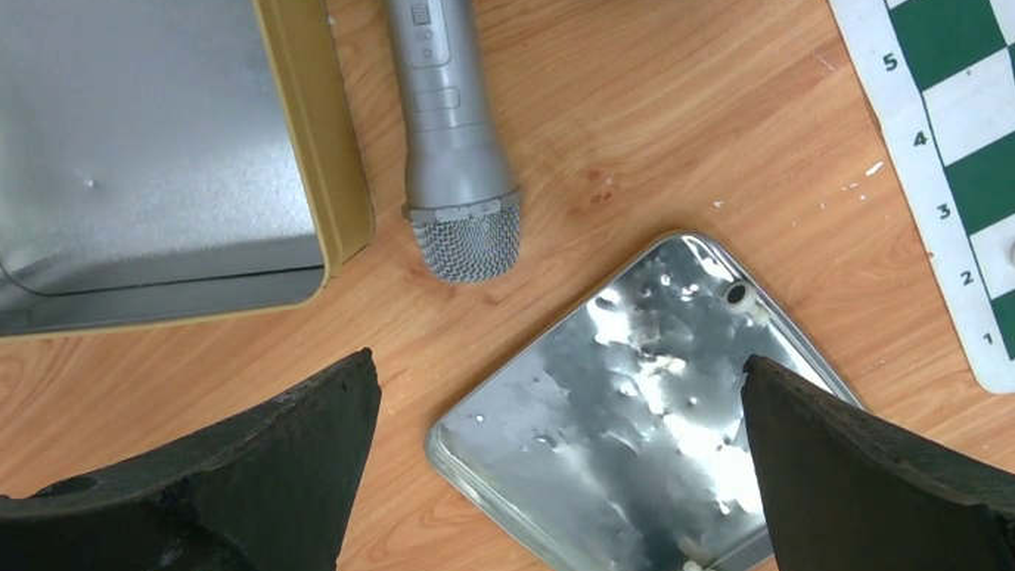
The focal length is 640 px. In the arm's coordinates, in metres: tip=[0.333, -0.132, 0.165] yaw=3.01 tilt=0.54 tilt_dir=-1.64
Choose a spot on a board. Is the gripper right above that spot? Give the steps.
Board: at (1008, 27)
Going straight down, the gripper lands at: (573, 215)
Offset right in the picture ≈ 0.177 m
Offset up in the picture ≈ 0.084 m
Picture right, in the arm's axes = (cos(yaw), sin(yaw)) = (cos(3.01), sin(3.01)) = (-0.991, 0.131)
Picture up, in the arm's axes = (-sin(yaw), cos(yaw)) = (-0.131, -0.991)
Move = offset right × picture right + offset up × picture up = 0.177 × (-0.991, 0.131) + 0.084 × (-0.131, -0.991) = (-0.186, -0.060) m
New position = tip + move = (0.333, -0.132) + (-0.186, -0.060) = (0.147, -0.192) m
Length of the move = √((-0.186)² + (-0.060)²) = 0.195 m
Lined up (within 0.02 m)? 0.195 ≥ 0.02, so no
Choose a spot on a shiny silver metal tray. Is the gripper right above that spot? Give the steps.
Shiny silver metal tray: at (592, 447)
Going straight down, the gripper lands at: (573, 215)
Offset right in the picture ≈ 0.012 m
Offset up in the picture ≈ -0.127 m
Picture right, in the arm's axes = (cos(yaw), sin(yaw)) = (cos(3.01), sin(3.01)) = (-0.991, 0.131)
Picture up, in the arm's axes = (-sin(yaw), cos(yaw)) = (-0.131, -0.991)
Move = offset right × picture right + offset up × picture up = 0.012 × (-0.991, 0.131) + (-0.127) × (-0.131, -0.991) = (0.005, 0.127) m
New position = tip + move = (0.333, -0.132) + (0.005, 0.127) = (0.338, -0.005) m
Length of the move = √(0.005² + 0.127²) = 0.127 m
Lined up (within 0.02 m)? 0.127 ≥ 0.02, so no
